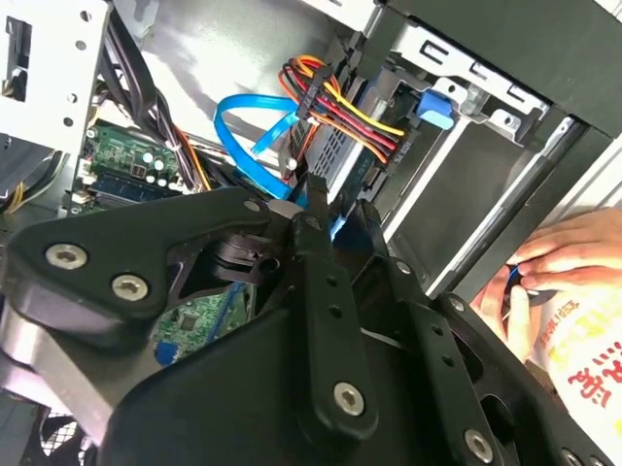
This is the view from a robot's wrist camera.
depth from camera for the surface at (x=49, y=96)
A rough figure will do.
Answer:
14 cm.
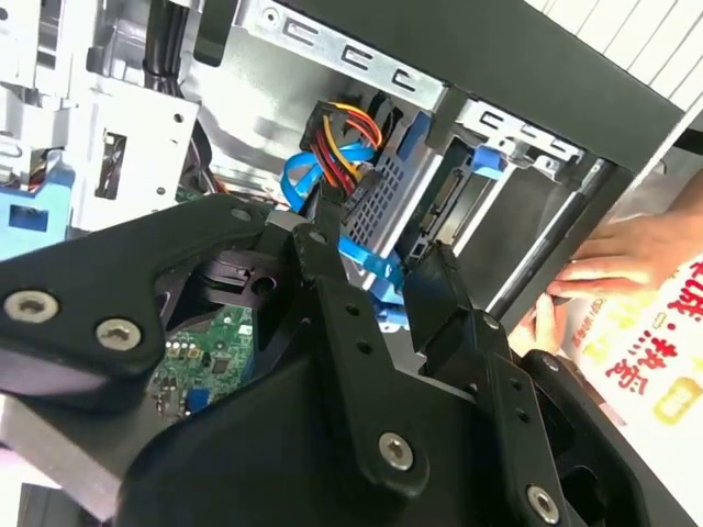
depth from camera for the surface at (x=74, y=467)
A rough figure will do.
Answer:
6 cm.
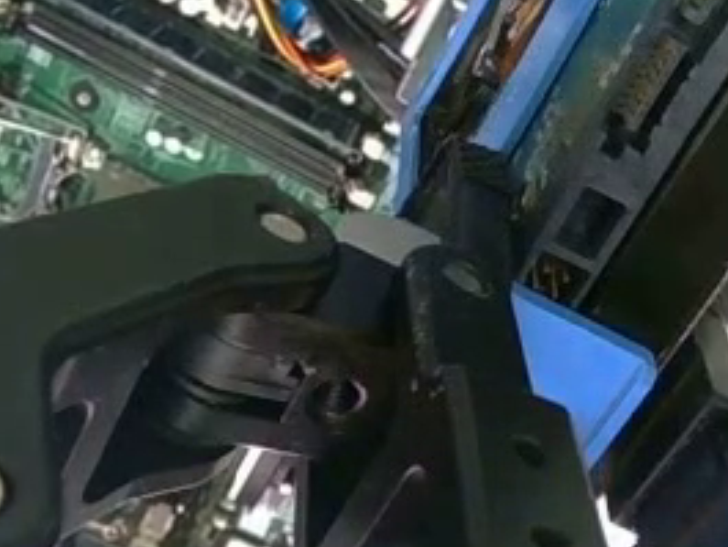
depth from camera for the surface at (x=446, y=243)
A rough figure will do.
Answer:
13 cm.
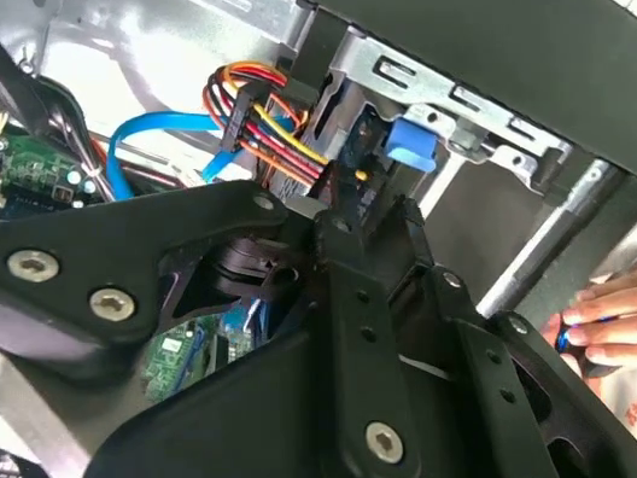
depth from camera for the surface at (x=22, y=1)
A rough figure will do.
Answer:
21 cm.
